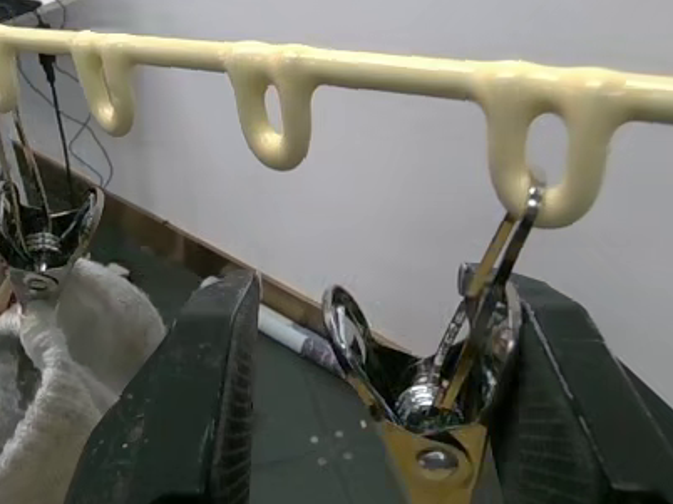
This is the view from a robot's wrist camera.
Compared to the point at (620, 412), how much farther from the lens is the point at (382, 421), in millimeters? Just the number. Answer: 20
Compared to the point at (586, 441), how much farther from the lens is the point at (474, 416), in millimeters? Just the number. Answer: 21
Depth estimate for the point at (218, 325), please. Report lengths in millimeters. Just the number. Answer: 79
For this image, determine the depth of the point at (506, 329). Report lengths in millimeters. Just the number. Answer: 82
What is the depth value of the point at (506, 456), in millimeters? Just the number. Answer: 83
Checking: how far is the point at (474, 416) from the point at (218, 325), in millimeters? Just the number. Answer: 35
